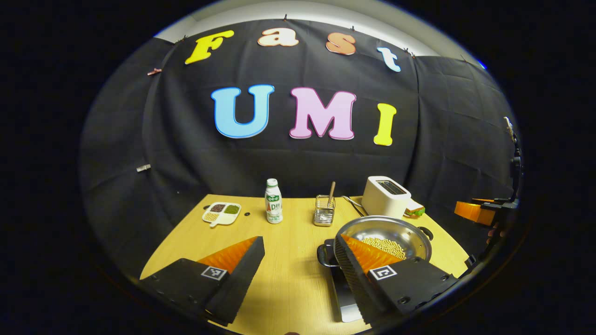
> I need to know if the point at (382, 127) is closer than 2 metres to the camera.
Yes
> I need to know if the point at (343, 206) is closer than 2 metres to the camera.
Yes
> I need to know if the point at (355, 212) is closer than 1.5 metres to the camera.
Yes
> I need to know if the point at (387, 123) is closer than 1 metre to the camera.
Yes
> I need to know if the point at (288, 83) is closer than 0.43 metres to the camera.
No
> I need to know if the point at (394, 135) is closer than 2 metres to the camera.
Yes
